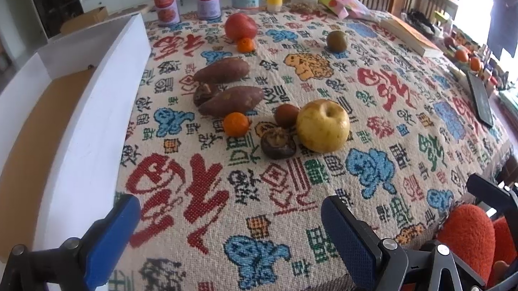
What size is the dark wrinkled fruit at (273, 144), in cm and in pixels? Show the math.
True size ≈ 3.9 cm
Edges: (261, 149), (293, 138)
Size in pixels = sqrt((293 - 261)^2 + (149 - 138)^2) = 34 px
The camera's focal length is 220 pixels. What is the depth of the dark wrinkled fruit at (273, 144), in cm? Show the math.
Depth = focal length * true size / size in pixels = 220 * 3.9 / 34 = 25.2 cm
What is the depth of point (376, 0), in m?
1.571
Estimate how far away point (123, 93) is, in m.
0.300
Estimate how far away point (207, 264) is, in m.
0.184
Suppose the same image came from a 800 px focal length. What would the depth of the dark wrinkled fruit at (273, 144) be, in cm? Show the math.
Depth = focal length * true size / size in pixels = 800 * 3.9 / 34 = 91.8 cm
